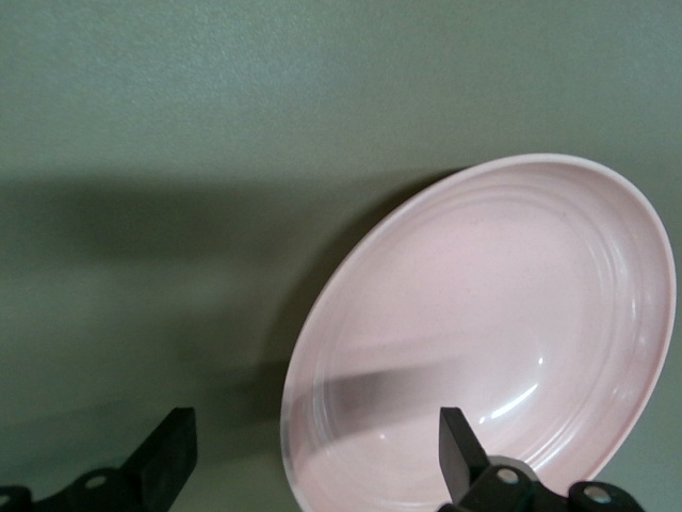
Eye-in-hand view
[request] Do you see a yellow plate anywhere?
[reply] no
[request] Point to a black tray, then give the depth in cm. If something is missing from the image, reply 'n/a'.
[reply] n/a
[request] Compute the depth of the spot at pixel <60, 62> in camera coordinates. (in cm) Digits only.
[reply] 11.7
[request] Distance, the spot at pixel <575, 143> to the spot at pixel <435, 51> (cm)? Digits only.
[reply] 8.2
[request] Are the camera and the pink plate at <501, 308> less than 32 cm apart? If something is missing from the image, reply 'n/a'.
[reply] yes
